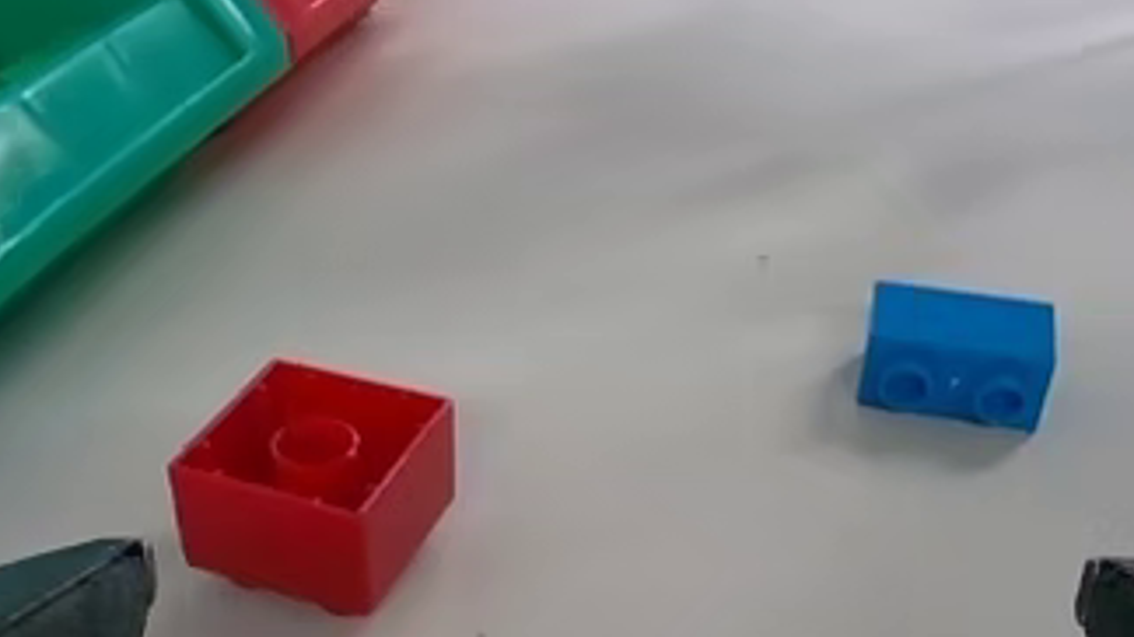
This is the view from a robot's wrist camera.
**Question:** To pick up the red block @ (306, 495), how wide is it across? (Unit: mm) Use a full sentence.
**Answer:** The physical width of the red block @ (306, 495) comes out to 37 millimetres.

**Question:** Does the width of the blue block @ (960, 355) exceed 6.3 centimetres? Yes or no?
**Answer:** no

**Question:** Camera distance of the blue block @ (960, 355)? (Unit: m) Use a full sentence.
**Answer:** The distance from the camera to the blue block @ (960, 355) is 0.230 metres.

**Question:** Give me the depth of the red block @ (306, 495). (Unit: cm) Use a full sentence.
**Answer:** The red block @ (306, 495) has a depth from the camera of 19.6 centimetres.

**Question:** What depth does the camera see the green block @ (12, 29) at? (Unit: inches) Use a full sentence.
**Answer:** In this image, the depth of the green block @ (12, 29) is roughly 11.9 inches.

